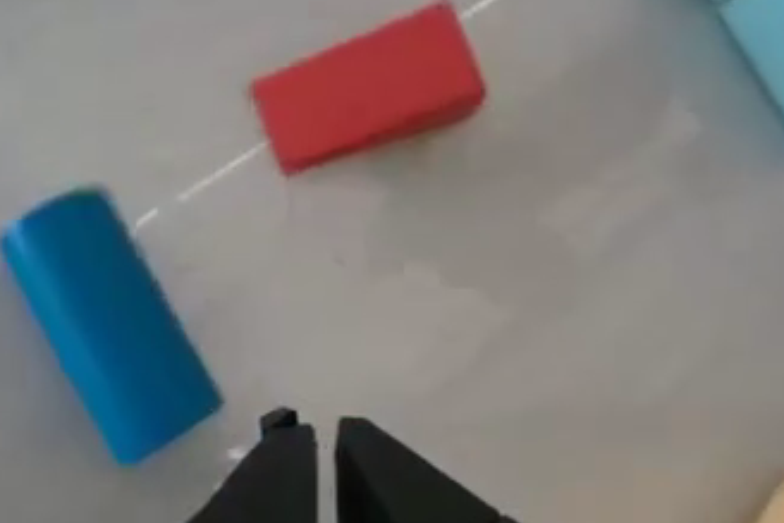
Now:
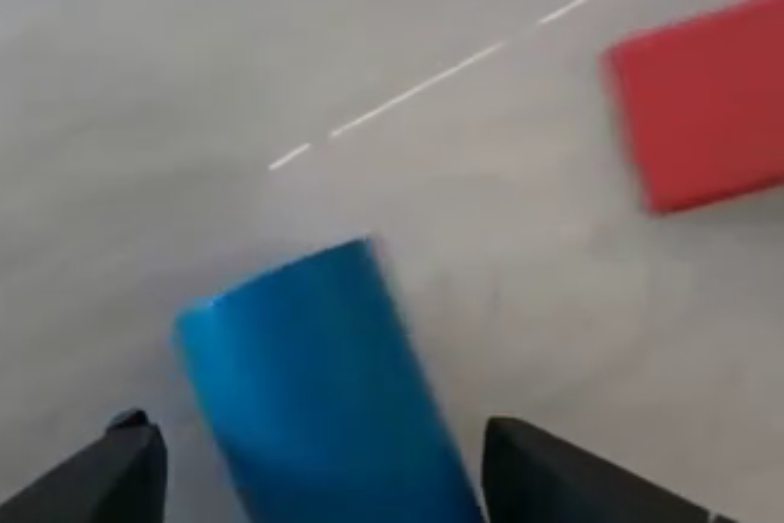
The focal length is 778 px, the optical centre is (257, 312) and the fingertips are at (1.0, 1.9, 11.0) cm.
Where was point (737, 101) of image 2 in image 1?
[318, 107]
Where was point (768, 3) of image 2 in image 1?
[325, 54]
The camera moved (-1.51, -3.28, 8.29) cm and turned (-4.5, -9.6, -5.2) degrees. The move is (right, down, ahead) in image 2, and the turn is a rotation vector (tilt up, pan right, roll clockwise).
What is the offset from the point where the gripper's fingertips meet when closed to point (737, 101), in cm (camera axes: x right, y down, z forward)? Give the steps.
In image 1: (318, 107)
Lens distortion: small
Without the rotation = (318, 107) rotated by (4.5, 9.6, 5.2) degrees = (478, 46)
Shift in x = 478 − 737 = -259 px
Pixels from centre = 478 − 257 = 221 px
Depth = (focal length × move right − pixels from centre × move ahead) ÷ shift = (778 × (-1.51) − 221 × 8.29) ÷ (-259) = (-1174.78 − 1832.09) ÷ (-259) = -3006.87 ÷ (-259) = 11.6 cm
Right of the camera ≈ 7.3 cm
Down from the camera ≈ -3.2 cm
From the fingertips = (right, down, depth) − fingertips = (7.3, -3.2, 11.6) − (1.0, 1.9, 11.0) = (6.3, -5.1, 0.6) cm
Between the fingers? no
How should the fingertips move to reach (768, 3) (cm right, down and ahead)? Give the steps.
In image 1: (325, 54)
Lens distortion: small
Without the rotation = (325, 54) rotated by (4.5, 9.6, 5.2) degrees = (492, -12)
Shift in x = 492 − 768 = -276 px
Pixels from centre = 492 − 257 = 235 px
Depth = (focal length × move right − pixels from centre × move ahead) ÷ shift = (778 × (-1.51) − 235 × 8.29) ÷ (-276) = (-1174.78 − 1948.15) ÷ (-276) = -3122.93 ÷ (-276) = 11.3 cm
Right of the camera = (x − centre x) × depth ÷ focal length = (768 − 257) × 11.3 ÷ 778 = 7.4 cm
Down from the camera = (y − centre y) × depth ÷ focal length = (3 − 312) × 11.3 ÷ 778 = -4.5 cm
From the fingertips = (right, down, depth) − fingertips = (7.4, -4.5, 11.3) − (1.0, 1.9, 11.0) = (6.4, -6.4, 0.3) cm
Between the fingers? no
